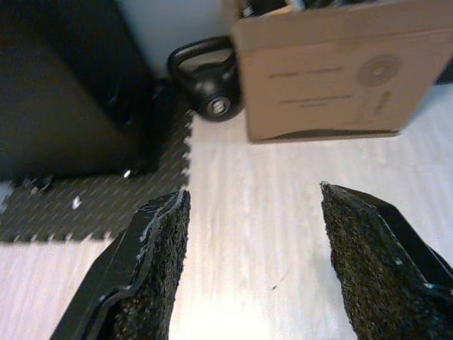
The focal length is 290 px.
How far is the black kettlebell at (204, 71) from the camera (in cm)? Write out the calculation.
Actual span ≈ 24.5 cm
Endpoints: (195, 42), (221, 121)
Span in the image = √((221 − 195)² + (121 − 42)²) = 83 px
Depth = focal length × actual span / span in the image = 290 × 24.5 / 83 = 85.6 cm
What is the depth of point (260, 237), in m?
0.722
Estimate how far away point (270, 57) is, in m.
0.573
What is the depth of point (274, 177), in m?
0.796
